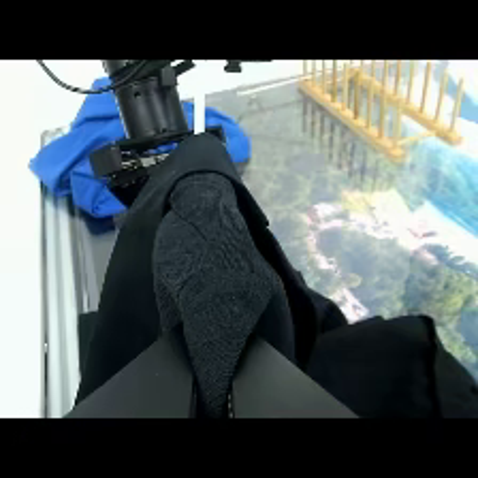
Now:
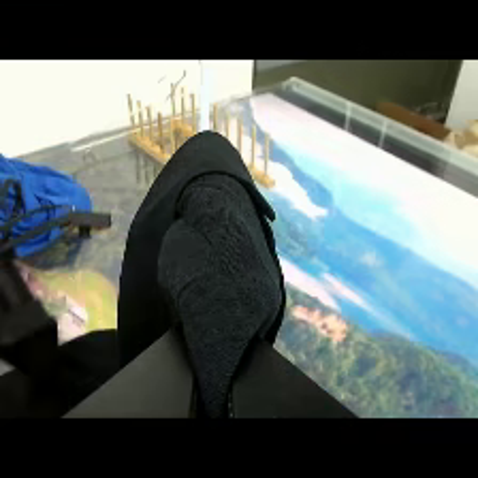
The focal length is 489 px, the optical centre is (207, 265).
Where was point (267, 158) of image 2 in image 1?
[456, 114]
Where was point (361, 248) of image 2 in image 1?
out of view
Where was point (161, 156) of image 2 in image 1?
[330, 105]
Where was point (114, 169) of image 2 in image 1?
[278, 116]
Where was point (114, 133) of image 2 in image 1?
[283, 79]
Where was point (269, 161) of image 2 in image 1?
[458, 116]
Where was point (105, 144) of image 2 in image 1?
[273, 90]
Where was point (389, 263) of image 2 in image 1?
out of view
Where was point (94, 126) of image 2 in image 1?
[265, 73]
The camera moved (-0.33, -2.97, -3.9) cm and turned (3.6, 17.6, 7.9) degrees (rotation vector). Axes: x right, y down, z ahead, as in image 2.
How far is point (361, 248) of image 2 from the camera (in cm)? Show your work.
Same point in image 1: out of view, so can't triangulate
Estimated depth ≈ 79.2 cm
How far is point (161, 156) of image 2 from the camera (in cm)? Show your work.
Same point in image 1: (330, 105)
Lens distortion: small
Corrected for the turn = (330, 105) rotated by (-3.6, -17.6, -7.9) degrees = (157, 137)
Disparity in y = 137 - 156 = -19 px
Pixels from centre = 137 - 265 = -128 px
Depth = (focal length · move down - pixels from centre · move ahead) / disparity = (489 · (-2.97) - (-128) · (-3.9)) / (-19) = (-1452.33 - 499.2) / (-19) = -1951.53 / (-19) = 102.7 cm
